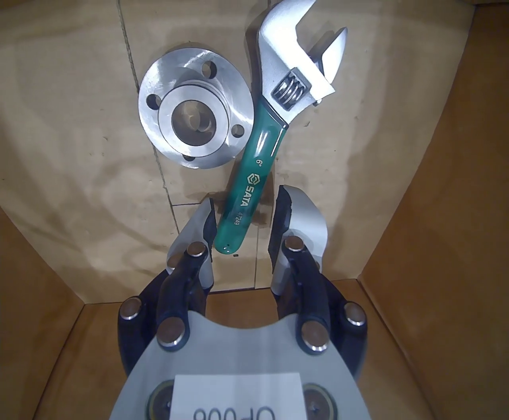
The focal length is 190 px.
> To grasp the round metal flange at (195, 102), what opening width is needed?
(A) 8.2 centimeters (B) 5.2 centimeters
B
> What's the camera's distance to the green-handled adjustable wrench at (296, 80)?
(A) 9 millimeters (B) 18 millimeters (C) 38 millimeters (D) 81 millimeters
D
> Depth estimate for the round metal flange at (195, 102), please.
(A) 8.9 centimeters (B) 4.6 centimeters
A
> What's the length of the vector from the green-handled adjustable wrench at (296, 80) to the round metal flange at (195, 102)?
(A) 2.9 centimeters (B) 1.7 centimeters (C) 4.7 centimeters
C
